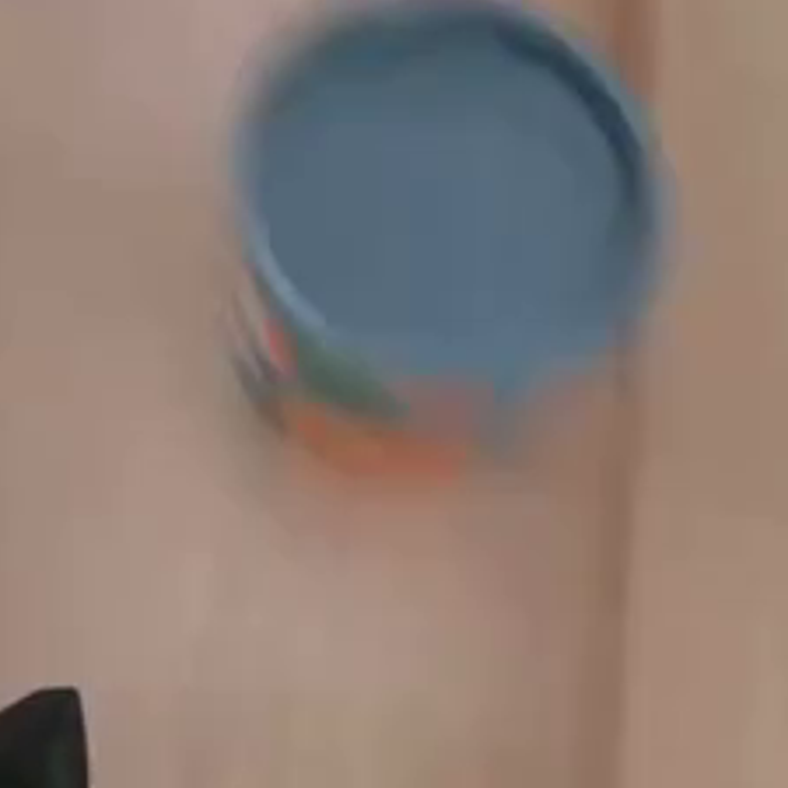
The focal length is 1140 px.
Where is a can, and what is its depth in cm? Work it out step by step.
Pixel: (439, 229)
Edge pixels: (239, 231), (656, 231)
Size in pixels = 656 - 239 = 417 px
Actual size ≈ 6.3 cm
Depth = focal length × actual size / size in pixels = 1140 × 6.3 / 417 = 17.2 cm
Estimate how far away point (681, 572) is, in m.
0.221
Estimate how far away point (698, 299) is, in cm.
23.1
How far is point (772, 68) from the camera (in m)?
0.242
